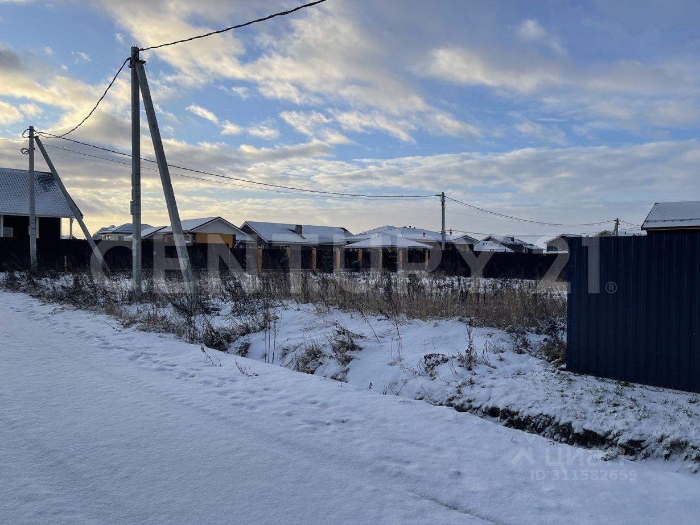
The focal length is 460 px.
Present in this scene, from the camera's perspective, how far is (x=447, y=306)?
7977 mm

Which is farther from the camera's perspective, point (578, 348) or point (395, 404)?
point (578, 348)

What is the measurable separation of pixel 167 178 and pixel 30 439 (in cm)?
768

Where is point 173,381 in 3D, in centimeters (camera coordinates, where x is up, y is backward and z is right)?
(-132, -511, -196)

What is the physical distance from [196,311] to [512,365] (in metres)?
6.42

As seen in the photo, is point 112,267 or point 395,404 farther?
point 112,267

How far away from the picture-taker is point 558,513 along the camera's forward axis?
2601mm

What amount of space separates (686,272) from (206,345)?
6.38 metres

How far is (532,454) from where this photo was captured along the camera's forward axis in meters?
3.44

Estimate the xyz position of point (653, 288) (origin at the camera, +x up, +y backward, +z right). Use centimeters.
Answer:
(-27, -484, 317)

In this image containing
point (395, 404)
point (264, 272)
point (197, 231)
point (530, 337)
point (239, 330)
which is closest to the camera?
point (395, 404)

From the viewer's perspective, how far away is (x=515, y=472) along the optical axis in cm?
311

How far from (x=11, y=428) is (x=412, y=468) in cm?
311

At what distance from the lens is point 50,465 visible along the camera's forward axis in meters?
2.98

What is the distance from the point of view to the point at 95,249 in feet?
60.9

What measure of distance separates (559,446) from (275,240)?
40.6 meters

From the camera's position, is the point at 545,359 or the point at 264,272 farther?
the point at 264,272

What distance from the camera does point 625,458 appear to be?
350cm

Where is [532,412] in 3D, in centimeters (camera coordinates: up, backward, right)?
(-136, -419, 166)

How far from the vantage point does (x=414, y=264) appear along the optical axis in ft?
100

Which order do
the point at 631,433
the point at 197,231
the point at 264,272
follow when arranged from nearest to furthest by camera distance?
the point at 631,433 → the point at 264,272 → the point at 197,231

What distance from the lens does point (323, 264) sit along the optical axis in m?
13.7

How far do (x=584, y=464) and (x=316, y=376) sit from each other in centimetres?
298
